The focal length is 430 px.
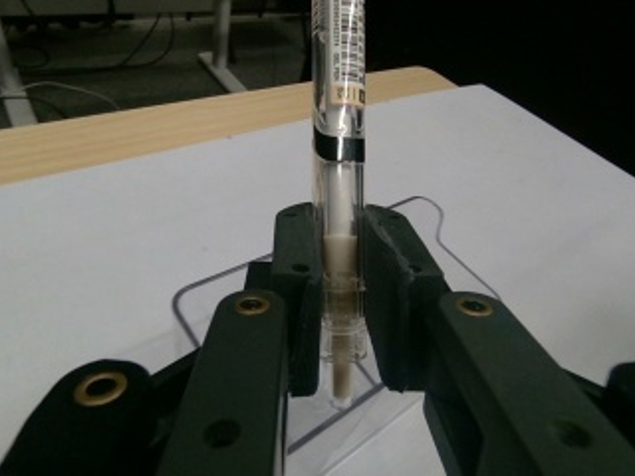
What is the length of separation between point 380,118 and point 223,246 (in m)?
0.251

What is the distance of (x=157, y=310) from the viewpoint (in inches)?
9.69

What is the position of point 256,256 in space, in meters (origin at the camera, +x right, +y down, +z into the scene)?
(-0.041, 0.013, 0.290)

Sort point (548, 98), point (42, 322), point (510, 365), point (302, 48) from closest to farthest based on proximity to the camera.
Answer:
point (510, 365), point (42, 322), point (548, 98), point (302, 48)

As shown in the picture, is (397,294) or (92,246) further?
(92,246)

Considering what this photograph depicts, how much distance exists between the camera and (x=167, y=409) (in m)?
0.066

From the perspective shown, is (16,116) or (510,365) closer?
(510,365)

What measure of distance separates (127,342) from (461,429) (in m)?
0.205

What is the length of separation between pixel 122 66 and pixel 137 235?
5.206 feet

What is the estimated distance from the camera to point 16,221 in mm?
266

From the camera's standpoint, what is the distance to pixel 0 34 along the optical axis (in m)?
1.212

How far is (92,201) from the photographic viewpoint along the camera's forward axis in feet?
0.956

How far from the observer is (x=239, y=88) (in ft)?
5.298

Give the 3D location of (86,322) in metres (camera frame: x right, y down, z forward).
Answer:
(-0.126, 0.046, 0.232)

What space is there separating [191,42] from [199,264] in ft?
6.085

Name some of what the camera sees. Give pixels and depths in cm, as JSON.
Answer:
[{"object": "pen", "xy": [338, 119], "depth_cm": 10.1}]

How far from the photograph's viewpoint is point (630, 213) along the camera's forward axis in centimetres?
43.9

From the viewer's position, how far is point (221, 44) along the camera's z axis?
161.0 centimetres
